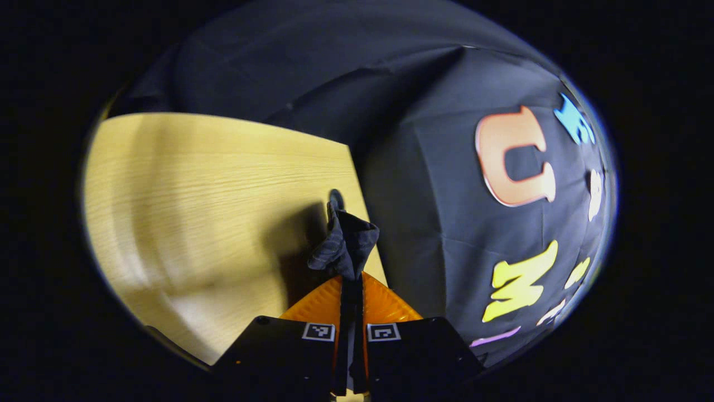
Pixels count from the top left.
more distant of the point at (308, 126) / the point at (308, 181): the point at (308, 126)
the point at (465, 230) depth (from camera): 39.9 cm
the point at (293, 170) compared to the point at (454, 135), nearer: the point at (293, 170)
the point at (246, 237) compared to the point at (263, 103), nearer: the point at (246, 237)
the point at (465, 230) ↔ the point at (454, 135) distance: 27.5 cm
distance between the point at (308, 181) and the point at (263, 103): 40.2 cm
